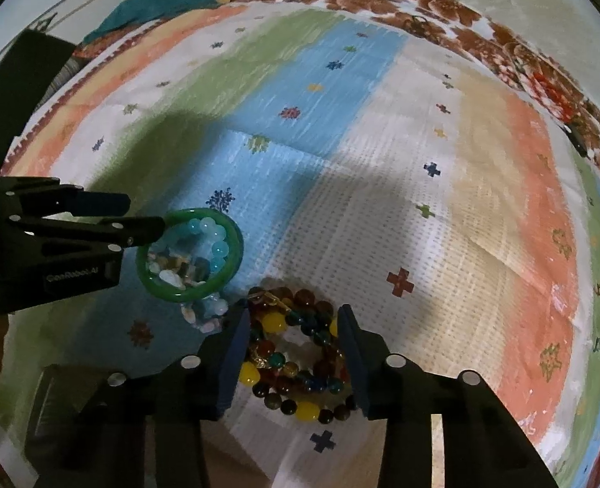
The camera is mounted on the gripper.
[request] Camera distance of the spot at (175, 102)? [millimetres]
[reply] The spot at (175, 102) sits about 234 millimetres away.
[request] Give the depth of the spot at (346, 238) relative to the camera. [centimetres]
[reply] About 17.1 centimetres from the camera.
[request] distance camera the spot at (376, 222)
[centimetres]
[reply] Estimated at 17.5 centimetres.
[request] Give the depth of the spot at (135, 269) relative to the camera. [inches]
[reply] 6.5 inches.
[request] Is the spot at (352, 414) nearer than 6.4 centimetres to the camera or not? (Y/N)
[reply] N.
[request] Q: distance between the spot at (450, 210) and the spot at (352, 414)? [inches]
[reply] I get 6.6 inches.
